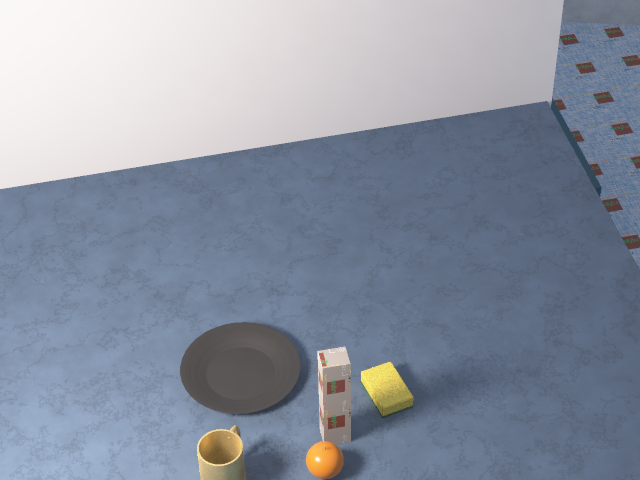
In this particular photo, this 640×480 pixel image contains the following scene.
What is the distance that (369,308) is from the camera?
276.3cm

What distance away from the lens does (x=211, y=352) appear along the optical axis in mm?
2679

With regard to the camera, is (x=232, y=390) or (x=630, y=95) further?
(x=630, y=95)

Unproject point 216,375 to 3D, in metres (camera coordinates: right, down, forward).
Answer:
(-0.191, 0.250, 2.644)

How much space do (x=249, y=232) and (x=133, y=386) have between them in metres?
0.450

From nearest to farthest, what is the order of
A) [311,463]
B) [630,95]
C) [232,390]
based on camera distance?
1. [311,463]
2. [232,390]
3. [630,95]

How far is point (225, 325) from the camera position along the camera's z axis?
106.64 inches

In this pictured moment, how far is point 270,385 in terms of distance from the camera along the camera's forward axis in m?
2.624

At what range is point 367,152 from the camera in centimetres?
309.3

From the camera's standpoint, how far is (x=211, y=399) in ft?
8.505

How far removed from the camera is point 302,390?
103.14 inches

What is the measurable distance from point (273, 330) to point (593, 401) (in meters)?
0.603

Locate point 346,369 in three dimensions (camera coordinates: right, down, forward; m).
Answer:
(0.044, 0.216, 2.395)

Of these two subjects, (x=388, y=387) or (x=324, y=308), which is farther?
(x=324, y=308)

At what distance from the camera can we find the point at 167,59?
2898 mm

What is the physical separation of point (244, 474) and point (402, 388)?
33.7 centimetres

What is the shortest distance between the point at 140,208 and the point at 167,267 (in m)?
0.187
